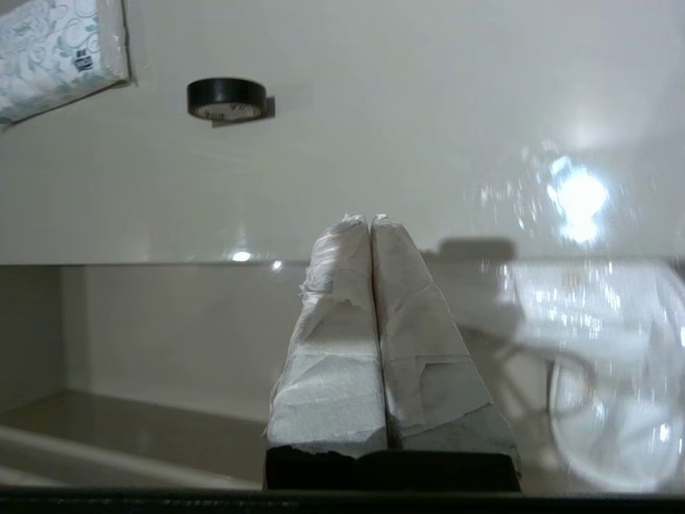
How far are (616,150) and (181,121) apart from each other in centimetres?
34.5

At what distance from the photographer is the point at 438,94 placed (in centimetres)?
33.1

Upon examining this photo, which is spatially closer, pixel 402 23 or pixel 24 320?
pixel 402 23

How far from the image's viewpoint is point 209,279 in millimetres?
654

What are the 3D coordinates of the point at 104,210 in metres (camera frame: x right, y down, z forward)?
(-0.238, -0.046, 0.454)

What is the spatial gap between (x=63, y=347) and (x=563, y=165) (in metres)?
0.82

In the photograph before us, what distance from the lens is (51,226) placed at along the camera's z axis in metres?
0.48

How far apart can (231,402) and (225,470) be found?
0.360ft

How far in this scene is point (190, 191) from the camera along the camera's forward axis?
41.4 centimetres

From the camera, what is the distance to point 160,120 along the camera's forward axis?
424 mm

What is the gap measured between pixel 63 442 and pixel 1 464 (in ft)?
0.24

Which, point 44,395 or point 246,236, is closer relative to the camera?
point 246,236

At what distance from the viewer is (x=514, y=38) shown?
31.1 cm

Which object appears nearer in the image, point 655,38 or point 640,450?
point 655,38

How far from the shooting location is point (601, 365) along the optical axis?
0.39m

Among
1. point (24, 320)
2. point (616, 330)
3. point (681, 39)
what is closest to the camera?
point (681, 39)

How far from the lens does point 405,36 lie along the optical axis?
33.8 cm

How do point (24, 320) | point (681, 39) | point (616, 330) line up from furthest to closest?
point (24, 320), point (616, 330), point (681, 39)

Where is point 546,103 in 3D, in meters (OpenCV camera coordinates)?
(0.134, -0.100, 0.305)

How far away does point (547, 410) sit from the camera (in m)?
0.50

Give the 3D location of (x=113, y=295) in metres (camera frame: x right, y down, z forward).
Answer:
(-0.368, 0.061, 0.729)

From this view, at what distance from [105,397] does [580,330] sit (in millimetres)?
713

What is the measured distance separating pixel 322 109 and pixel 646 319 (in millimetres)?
303
